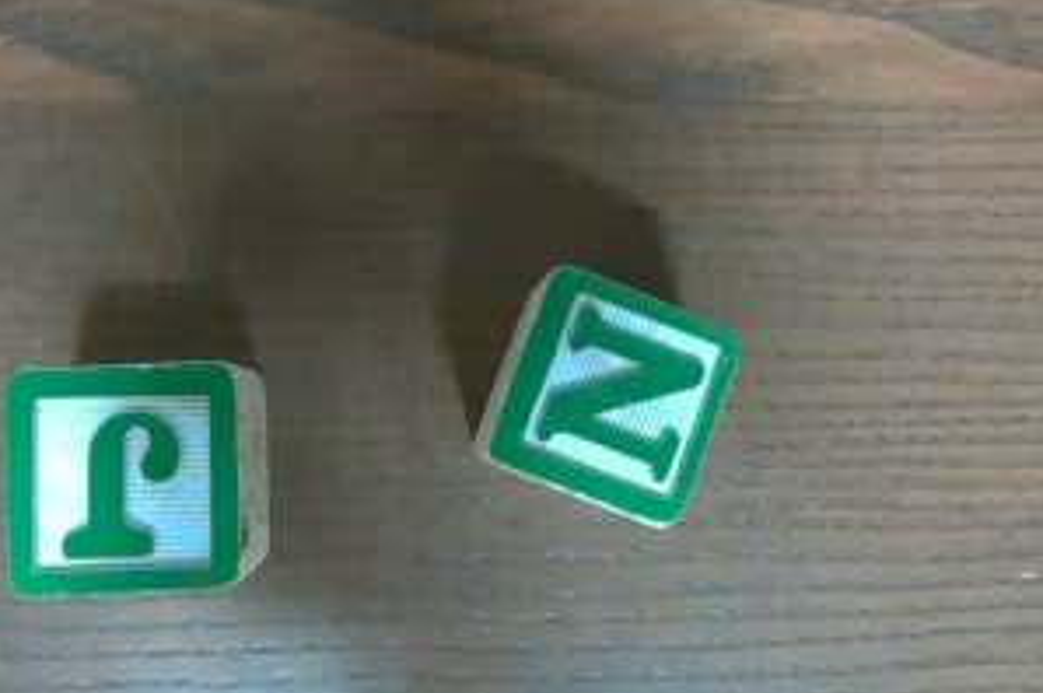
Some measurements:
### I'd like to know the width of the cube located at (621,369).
To grasp the cube located at (621,369), the gripper must open about 0.030 m.

